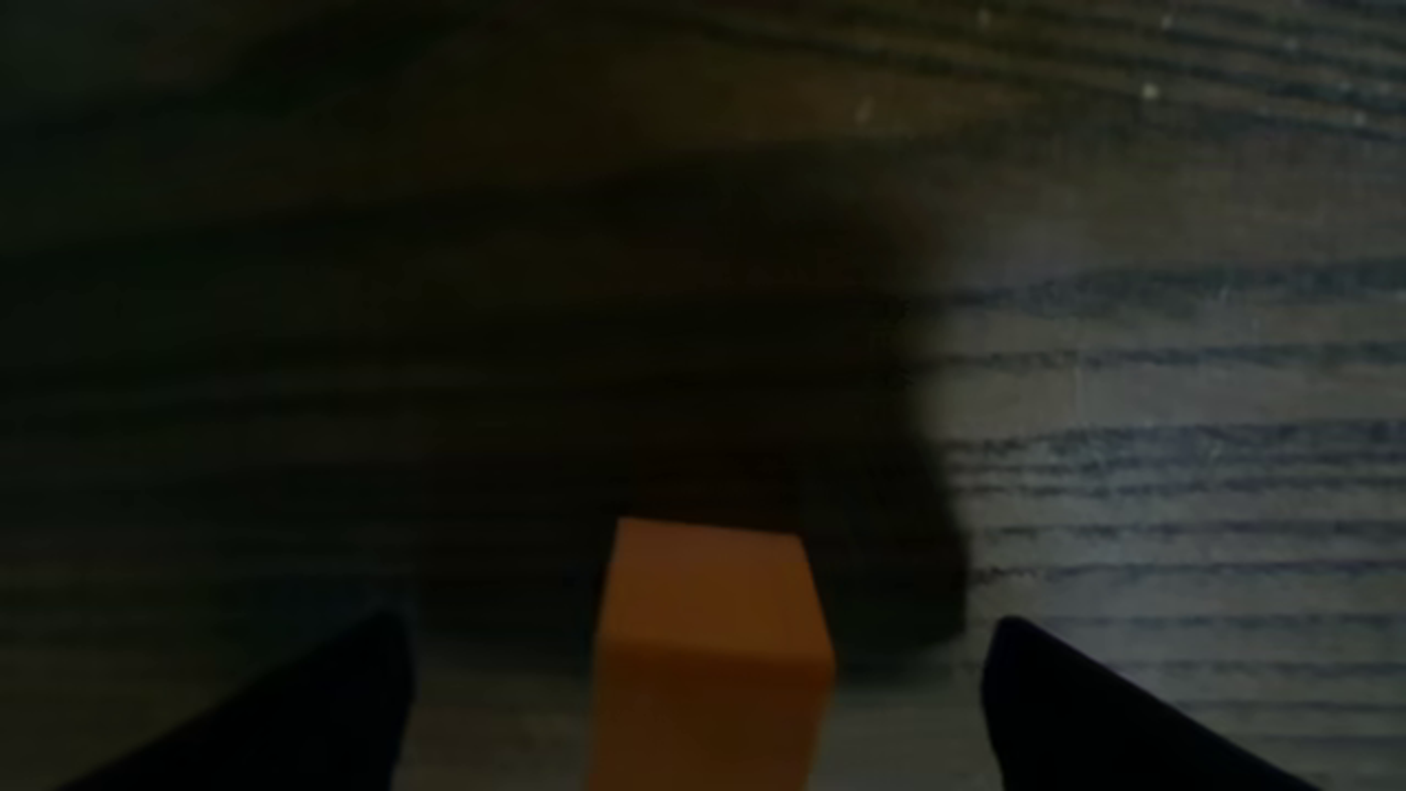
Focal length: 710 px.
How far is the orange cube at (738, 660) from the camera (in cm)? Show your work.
Physical size ≈ 2.5 cm
Edge pixels: (596, 653), (832, 665)
Size in pixels = sqrt((832 - 596)^2 + (665 - 653)^2) = 236 px
Depth = focal length * physical size / size in pixels = 710 * 2.5 / 236 = 7.5 cm
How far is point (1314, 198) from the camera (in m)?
0.086
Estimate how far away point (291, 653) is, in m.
0.106
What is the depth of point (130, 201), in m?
0.085
